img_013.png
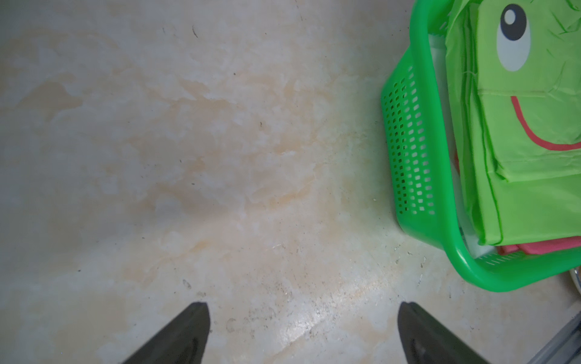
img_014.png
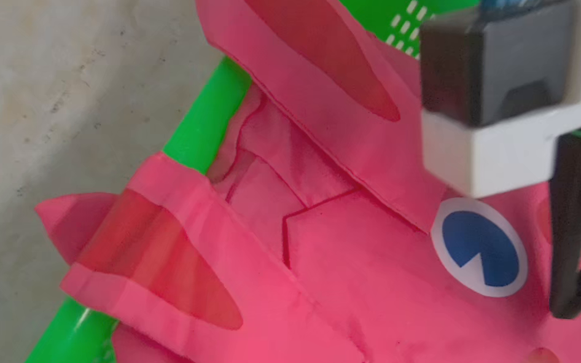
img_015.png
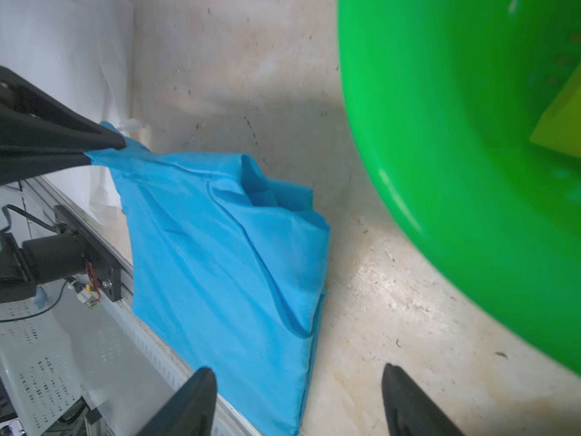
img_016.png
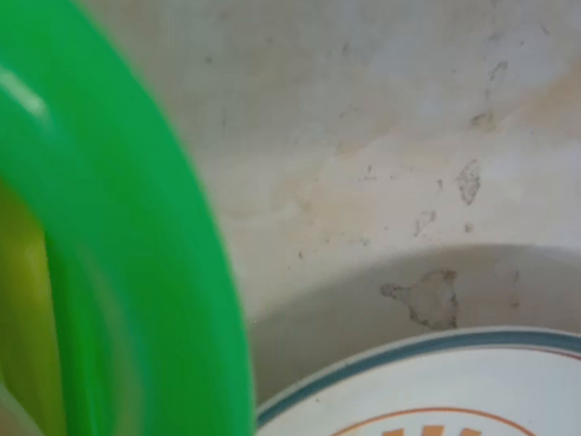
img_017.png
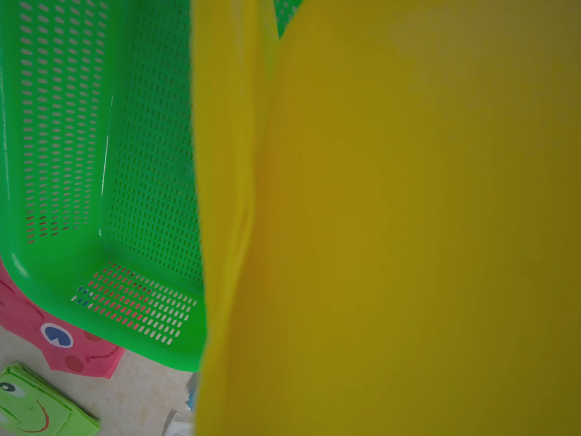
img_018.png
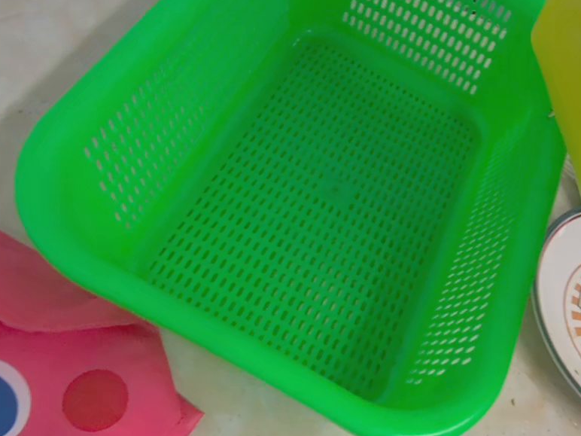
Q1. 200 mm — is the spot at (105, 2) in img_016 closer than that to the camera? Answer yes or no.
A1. yes

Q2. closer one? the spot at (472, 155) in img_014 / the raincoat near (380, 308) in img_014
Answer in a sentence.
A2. Looking at the spot at (472, 155) in img_014 and the raincoat near (380, 308) in img_014, what sits nearer the lens is the spot at (472, 155) in img_014.

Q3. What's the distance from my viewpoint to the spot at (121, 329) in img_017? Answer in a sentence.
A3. The range from the camera to the spot at (121, 329) in img_017 is 264 mm.

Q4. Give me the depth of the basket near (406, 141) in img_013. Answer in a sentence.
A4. The camera sees the basket near (406, 141) in img_013 at a depth of 211 mm.

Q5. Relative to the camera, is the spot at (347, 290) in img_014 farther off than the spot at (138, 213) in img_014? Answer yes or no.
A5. yes

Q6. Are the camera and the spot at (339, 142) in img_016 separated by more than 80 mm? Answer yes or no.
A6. yes

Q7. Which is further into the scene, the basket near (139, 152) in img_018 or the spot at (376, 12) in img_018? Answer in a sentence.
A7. Of the basket near (139, 152) in img_018 and the spot at (376, 12) in img_018, the one with the larger depth is the spot at (376, 12) in img_018.

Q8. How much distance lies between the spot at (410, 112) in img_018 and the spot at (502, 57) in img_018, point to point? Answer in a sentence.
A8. The distance from the spot at (410, 112) in img_018 to the spot at (502, 57) in img_018 is 82 mm.

